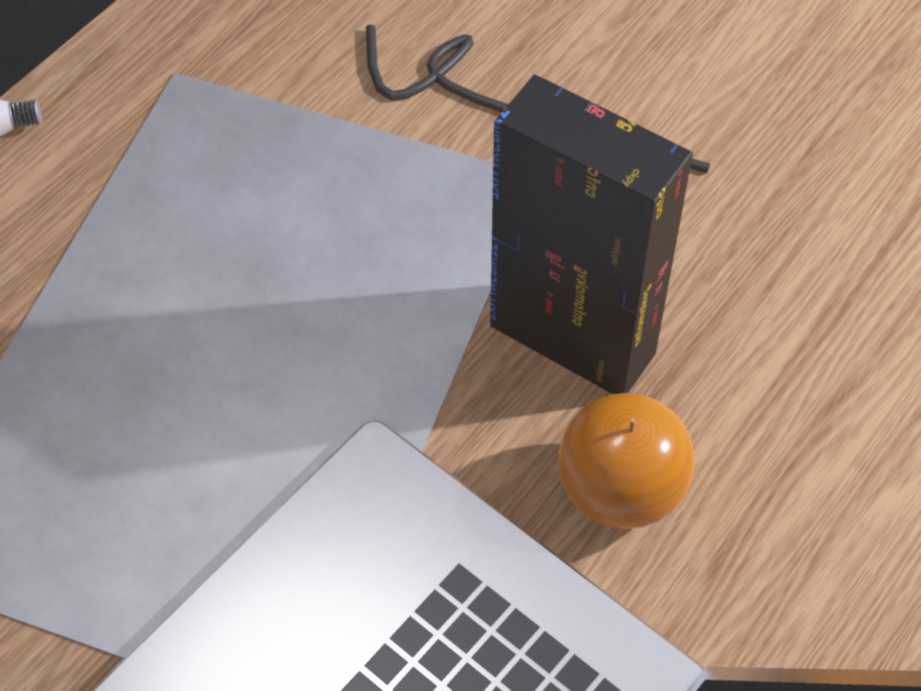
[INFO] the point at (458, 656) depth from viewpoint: 31.4 inches
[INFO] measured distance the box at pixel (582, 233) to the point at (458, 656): 8.6 inches
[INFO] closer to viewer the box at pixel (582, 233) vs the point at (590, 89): the box at pixel (582, 233)
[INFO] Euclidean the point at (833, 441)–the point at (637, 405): 5.1 inches
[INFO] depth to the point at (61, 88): 40.0 inches
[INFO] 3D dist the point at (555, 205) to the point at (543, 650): 8.7 inches
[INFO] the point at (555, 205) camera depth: 31.0 inches
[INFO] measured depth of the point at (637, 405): 32.2 inches
